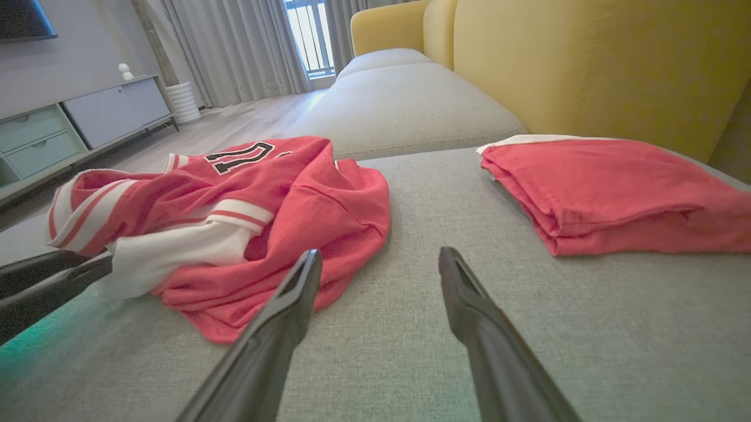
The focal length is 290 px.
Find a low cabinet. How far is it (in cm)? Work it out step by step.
Pixel: (88, 117)
Edges: (61, 102), (88, 159)
Span in pixels = sqrt((88 - 61)**2 + (159 - 102)**2) = 63 px
Physical span ~ 35.8 cm
Distance from the camera = focal length * physical span / span in pixels = 290 * 35.8 / 63 = 164.8 cm
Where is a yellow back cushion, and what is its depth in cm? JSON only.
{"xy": [587, 58], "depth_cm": 44.3}
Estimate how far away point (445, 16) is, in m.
1.402
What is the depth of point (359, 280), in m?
0.203
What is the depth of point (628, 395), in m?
0.130
